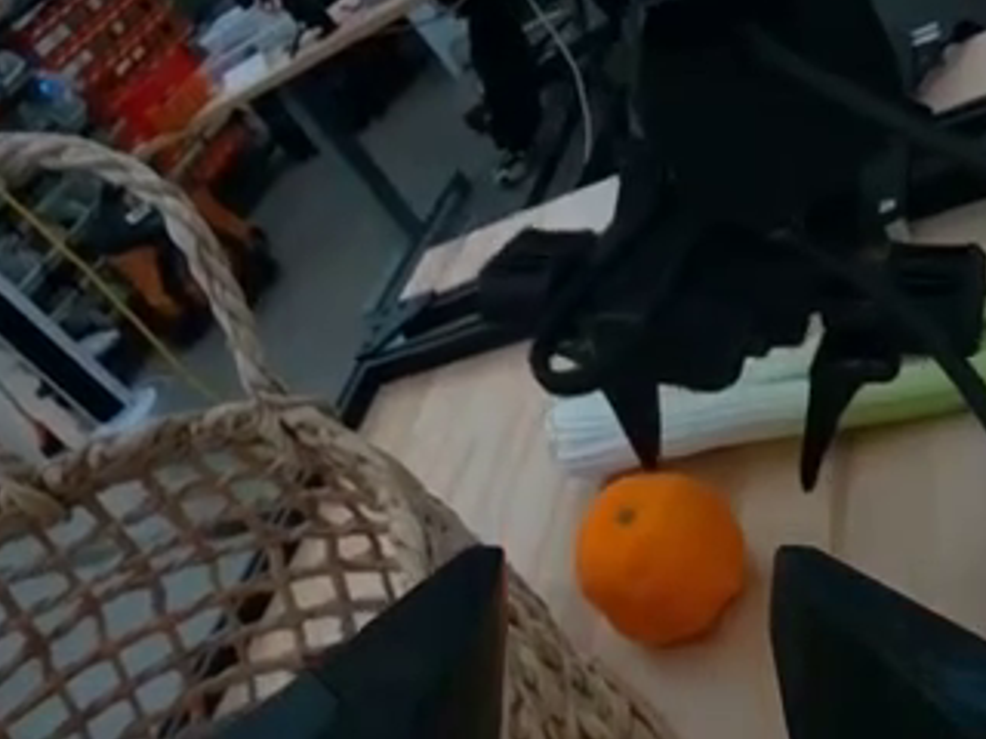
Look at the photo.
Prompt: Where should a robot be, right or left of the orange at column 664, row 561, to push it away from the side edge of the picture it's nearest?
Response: right

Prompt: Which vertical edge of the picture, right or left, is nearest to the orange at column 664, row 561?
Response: right

